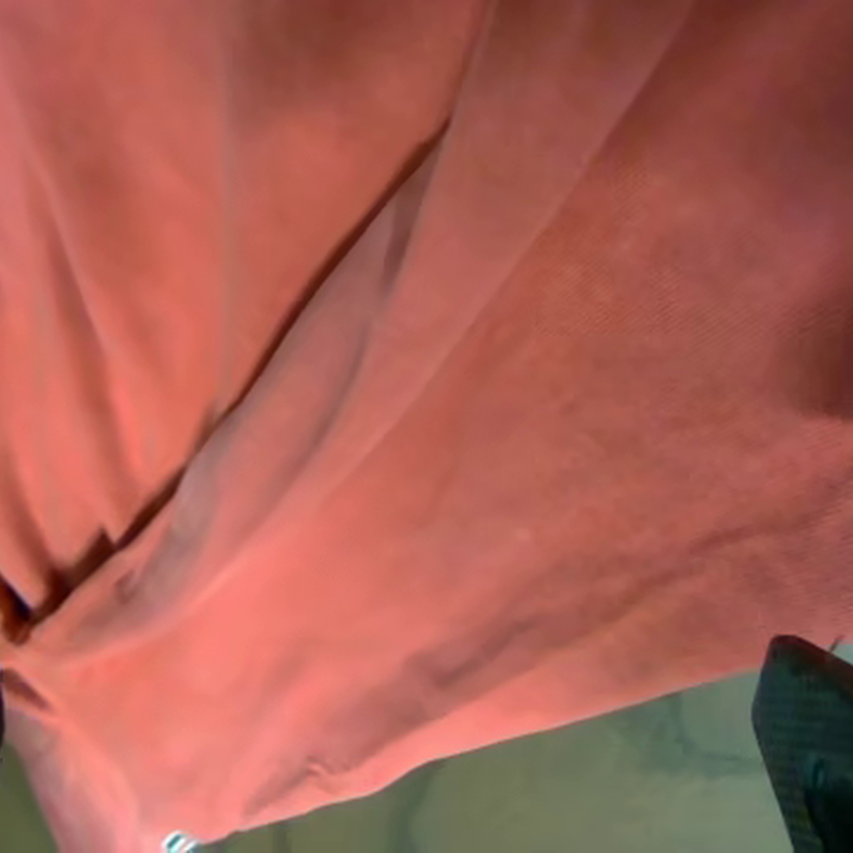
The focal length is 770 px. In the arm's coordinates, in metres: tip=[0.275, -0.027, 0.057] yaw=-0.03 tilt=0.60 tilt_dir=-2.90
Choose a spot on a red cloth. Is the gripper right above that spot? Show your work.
Red cloth: pixel (522, 356)
Going straight down, the gripper lands at: (581, 441)
Gap right in the picture ≈ -0.013 m
Gap up in the picture ≈ 0.014 m
Picture right, in the arm's axes = (cos(yaw), sin(yaw)) = (cos(-0.03), sin(-0.03)) = (1.000, -0.030)
Picture up, in the arm's axes = (-sin(yaw), cos(yaw)) = (0.030, 1.000)
Move = gap right × picture right + gap up × picture up = -0.013 × (1.000, -0.030) + 0.014 × (0.030, 1.000) = (-0.013, 0.014) m
Target = tip + move = (0.275, -0.027) + (-0.013, 0.014) = (0.262, -0.013) m
Length of the move = √((-0.013)² + 0.014²) = 0.019 m
Lined up (within 0.02 m)? 0.019 < 0.02, so yes
